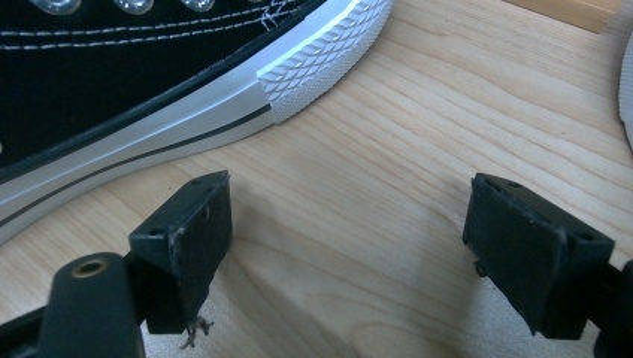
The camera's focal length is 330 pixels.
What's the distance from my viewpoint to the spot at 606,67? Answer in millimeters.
140 mm.
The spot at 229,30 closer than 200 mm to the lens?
Yes.
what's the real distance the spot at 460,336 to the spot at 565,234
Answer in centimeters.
4.5 cm.
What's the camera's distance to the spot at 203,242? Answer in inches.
2.9 in.
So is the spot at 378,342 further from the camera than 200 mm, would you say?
No.
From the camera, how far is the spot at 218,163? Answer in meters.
0.118 m.
